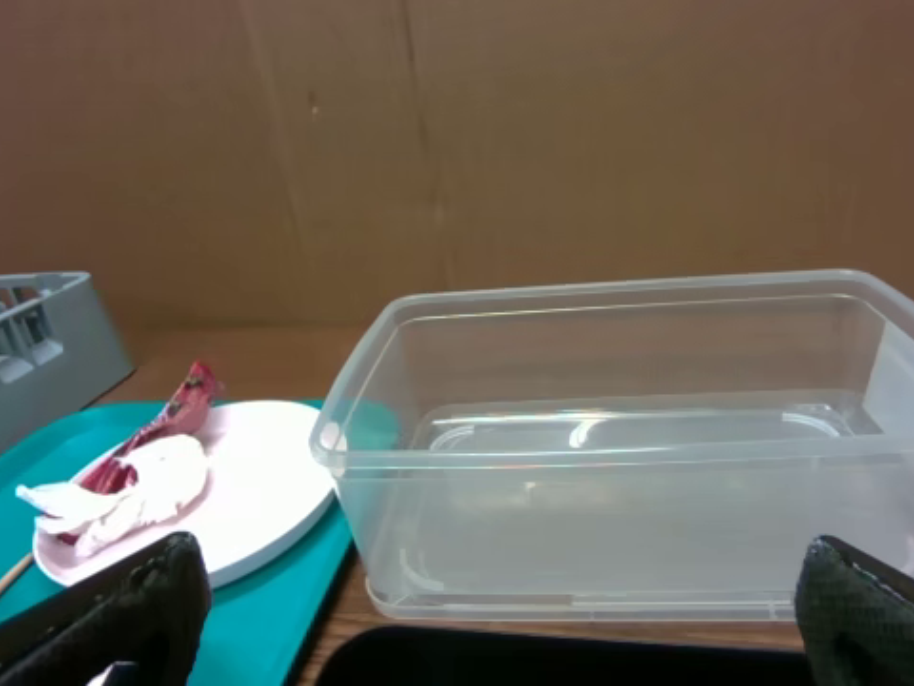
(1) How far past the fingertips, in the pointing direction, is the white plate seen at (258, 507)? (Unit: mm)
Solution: about 244 mm
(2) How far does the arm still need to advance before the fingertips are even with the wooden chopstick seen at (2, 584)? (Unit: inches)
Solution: about 7.4 in
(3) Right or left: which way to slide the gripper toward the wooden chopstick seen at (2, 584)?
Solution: left
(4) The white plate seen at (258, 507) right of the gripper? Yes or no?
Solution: no
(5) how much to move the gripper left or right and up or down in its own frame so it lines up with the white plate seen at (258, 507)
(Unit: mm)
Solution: 157 mm left and 192 mm down
